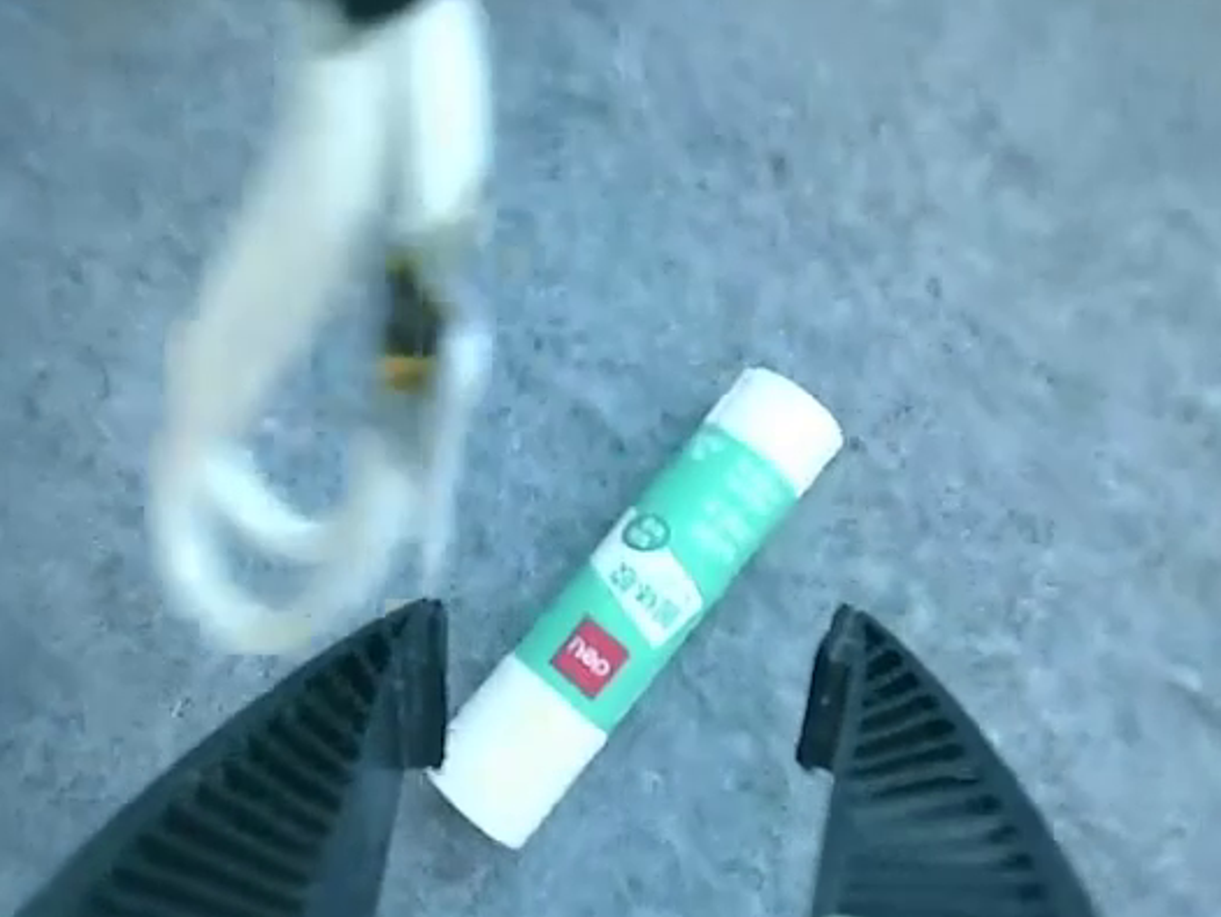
| true length of the glue stick | 8.3 centimetres. |
| true length of the green label | 4.7 centimetres. |
| the glue stick aperture needed | 1.9 centimetres. |
| the green label - width | 1.9 centimetres. |
| the glue stick depth value | 15.7 centimetres. |
